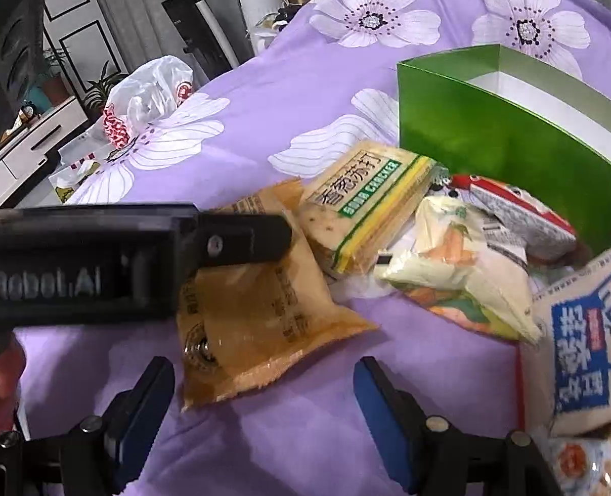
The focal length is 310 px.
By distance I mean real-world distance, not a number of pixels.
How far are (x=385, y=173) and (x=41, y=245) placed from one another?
17.2cm

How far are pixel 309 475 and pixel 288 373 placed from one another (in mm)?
42

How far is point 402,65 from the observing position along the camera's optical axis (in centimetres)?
16.8

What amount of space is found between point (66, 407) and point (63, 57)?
227.0cm

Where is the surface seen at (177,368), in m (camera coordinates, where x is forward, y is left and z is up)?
(0.121, 0.056, -0.053)

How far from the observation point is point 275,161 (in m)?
0.223

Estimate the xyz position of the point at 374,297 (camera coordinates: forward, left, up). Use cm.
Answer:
(14.0, -3.2, -2.2)

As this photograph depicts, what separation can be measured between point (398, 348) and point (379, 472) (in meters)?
0.052

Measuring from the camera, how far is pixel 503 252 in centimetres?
10.5

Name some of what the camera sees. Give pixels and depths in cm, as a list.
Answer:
- pale yellow packet (464, 270): 10.7 cm
- green box (494, 139): 14.6 cm
- black stand (201, 28): 96.7 cm
- white plastic bag (150, 88): 58.3 cm
- soda cracker pack (362, 205): 16.1 cm

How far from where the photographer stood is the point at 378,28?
45.9 centimetres

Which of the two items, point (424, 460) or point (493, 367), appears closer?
point (424, 460)

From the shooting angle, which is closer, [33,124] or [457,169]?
[457,169]

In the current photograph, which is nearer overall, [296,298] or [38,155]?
[296,298]

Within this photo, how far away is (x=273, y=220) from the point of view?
110 mm

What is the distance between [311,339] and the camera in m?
0.106

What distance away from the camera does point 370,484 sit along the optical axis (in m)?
0.085

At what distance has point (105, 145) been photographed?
25.21 inches
